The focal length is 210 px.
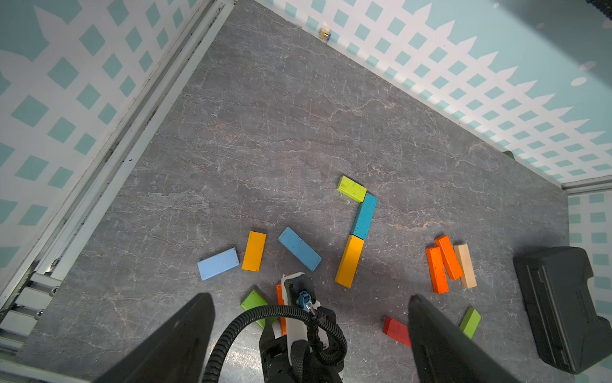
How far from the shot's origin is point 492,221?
0.570 metres

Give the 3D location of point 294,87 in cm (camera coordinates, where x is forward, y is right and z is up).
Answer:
(47.5, -3.3, 20.4)

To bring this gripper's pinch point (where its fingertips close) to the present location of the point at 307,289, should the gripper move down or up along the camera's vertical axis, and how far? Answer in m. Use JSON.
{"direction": "down", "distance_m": 0.070}

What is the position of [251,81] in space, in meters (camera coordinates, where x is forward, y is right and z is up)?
(0.449, -0.120, 0.205)

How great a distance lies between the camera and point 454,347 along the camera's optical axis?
0.065 m

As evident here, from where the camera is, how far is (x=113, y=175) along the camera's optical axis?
1.180 feet

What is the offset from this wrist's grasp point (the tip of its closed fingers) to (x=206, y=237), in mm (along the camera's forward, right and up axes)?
(270, -176, -33)

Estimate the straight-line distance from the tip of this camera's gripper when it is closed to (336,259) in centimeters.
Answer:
34.4

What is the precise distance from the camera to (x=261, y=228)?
15.55 inches

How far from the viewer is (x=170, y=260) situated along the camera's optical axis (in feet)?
1.130

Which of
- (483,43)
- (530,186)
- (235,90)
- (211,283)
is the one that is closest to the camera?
(211,283)

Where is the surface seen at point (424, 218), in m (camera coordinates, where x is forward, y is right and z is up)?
(0.506, 0.272, -0.073)

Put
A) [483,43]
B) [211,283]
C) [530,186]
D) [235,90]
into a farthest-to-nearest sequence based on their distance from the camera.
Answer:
[530,186] > [483,43] > [235,90] > [211,283]

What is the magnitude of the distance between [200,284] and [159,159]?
211mm

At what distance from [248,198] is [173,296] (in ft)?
0.604

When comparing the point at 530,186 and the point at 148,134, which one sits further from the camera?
the point at 530,186

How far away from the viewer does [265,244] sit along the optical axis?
0.391m

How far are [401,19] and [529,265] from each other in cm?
63.5

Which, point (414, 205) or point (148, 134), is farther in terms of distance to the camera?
point (414, 205)

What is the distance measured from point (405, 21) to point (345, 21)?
0.135 meters

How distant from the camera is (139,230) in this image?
1.118ft

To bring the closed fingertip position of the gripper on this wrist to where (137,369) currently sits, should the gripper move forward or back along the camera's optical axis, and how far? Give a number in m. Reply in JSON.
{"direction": "back", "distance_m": 0.037}

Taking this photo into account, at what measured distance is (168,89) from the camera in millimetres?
409

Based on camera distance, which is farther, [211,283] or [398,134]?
[398,134]

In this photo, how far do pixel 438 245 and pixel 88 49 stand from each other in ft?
2.334

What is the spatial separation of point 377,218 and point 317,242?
14.6 cm

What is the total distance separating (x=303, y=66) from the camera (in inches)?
19.45
